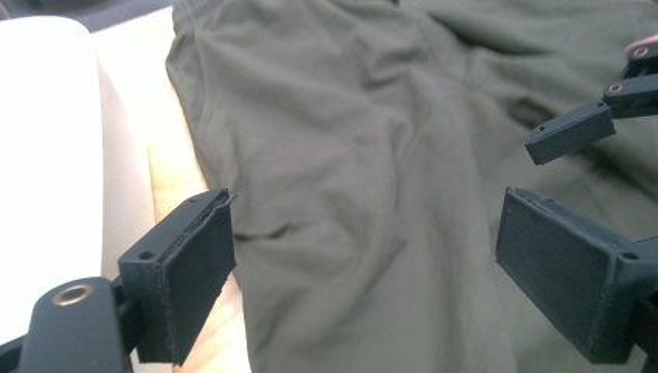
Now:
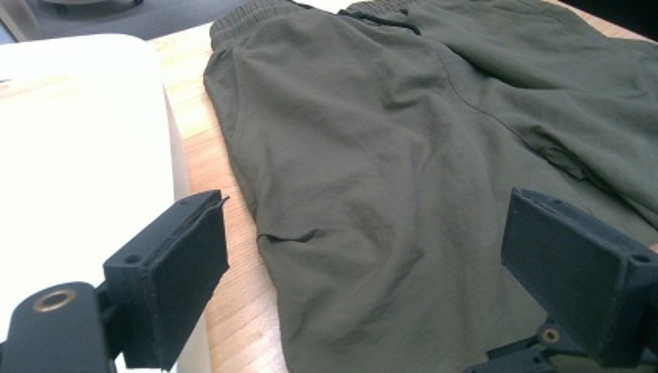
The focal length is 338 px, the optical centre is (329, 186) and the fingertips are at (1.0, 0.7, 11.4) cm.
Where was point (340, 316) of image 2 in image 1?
[315, 318]
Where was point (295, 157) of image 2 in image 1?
[266, 146]
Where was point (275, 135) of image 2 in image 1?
[244, 124]
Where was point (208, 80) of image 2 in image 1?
[171, 67]
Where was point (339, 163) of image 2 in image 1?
[313, 149]
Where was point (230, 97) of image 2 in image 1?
[195, 84]
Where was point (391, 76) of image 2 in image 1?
[368, 52]
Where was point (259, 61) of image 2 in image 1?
[224, 43]
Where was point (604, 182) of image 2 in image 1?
[600, 154]
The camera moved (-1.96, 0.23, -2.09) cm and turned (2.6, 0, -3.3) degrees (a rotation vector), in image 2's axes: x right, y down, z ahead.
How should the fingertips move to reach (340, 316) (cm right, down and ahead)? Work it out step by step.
Same point in image 1: (315, 318)
Lens distortion: small
Corrected for the turn = (315, 318) rotated by (-2.6, 0, 3.3) degrees = (307, 335)
Shift in x = 307 - 340 = -33 px
Pixels from centre = 307 - 329 = -22 px
Depth = (focal length * move right - pixels from centre * move ahead) / shift = (338 * (-1.96) - (-22) * (-2.09)) / (-33) = (-662.48 - 45.98) / (-33) = -708.46 / (-33) = 21.5 cm
Right of the camera = (x - centre x) * depth / focal length = (340 - 329) * 21.5 / 338 = 0.7 cm
Down from the camera = (y - centre y) * depth / focal length = (316 - 186) * 21.5 / 338 = 8.3 cm
From the fingertips = (right, down, depth) - fingertips = (0.7, 8.3, 21.5) - (1.0, 0.7, 11.4) = (-0.3, 7.6, 10.1) cm
Would the fingertips close on that exact spot? no
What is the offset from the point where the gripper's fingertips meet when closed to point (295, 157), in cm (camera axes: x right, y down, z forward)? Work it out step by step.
Same point in image 1: (266, 146)
Lens distortion: small
Corrected for the turn = (266, 146) rotated by (-2.6, 0, 3.3) degrees = (268, 158)
Shift in x = 268 - 295 = -27 px
Pixels from centre = 268 - 329 = -61 px
Depth = (focal length * move right - pixels from centre * move ahead) / shift = (338 * (-1.96) - (-61) * (-2.09)) / (-27) = (-662.48 - 127.49) / (-27) = -789.97 / (-27) = 29.3 cm
Right of the camera = (x - centre x) * depth / focal length = (295 - 329) * 29.3 / 338 = -2.9 cm
Down from the camera = (y - centre y) * depth / focal length = (157 - 186) * 29.3 / 338 = -2.5 cm
From the fingertips = (right, down, depth) - fingertips = (-2.9, -2.5, 29.3) - (1.0, 0.7, 11.4) = (-3.9, -3.2, 17.9) cm
Would the fingertips close on that exact spot? no
